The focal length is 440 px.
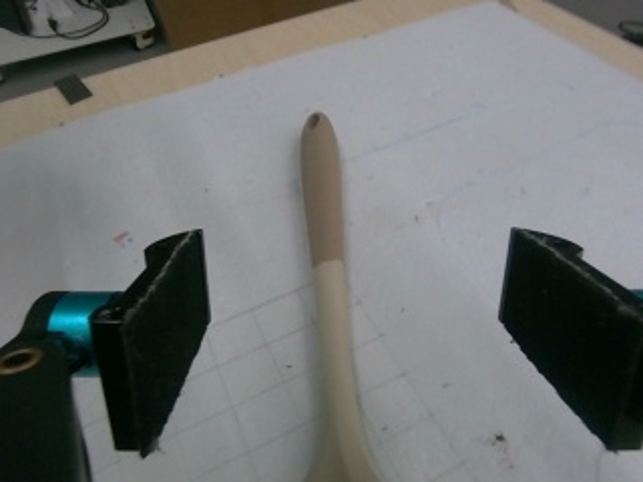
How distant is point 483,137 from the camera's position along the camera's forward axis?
0.918ft

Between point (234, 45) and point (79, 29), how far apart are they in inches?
64.49

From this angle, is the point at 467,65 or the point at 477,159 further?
the point at 467,65

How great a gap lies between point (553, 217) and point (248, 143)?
187mm

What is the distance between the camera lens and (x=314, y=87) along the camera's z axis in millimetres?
324

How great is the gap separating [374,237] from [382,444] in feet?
0.336

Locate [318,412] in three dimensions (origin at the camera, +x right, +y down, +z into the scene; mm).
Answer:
(-1, 69, 176)

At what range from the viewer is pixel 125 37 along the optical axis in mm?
1719

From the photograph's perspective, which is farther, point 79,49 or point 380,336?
point 79,49

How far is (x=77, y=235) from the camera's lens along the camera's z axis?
0.241m

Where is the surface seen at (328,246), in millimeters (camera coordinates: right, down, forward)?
(3, 3, 220)

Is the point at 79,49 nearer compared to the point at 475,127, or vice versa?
the point at 475,127

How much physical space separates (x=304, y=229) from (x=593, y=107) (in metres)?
0.216

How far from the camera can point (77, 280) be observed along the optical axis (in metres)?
0.222

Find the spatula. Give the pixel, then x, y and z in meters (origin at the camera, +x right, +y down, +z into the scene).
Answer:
[332, 302], at (0.005, 0.028, 0.204)

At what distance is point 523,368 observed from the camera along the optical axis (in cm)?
18.5

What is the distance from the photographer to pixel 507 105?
0.300 metres

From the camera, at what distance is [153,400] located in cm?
6.9
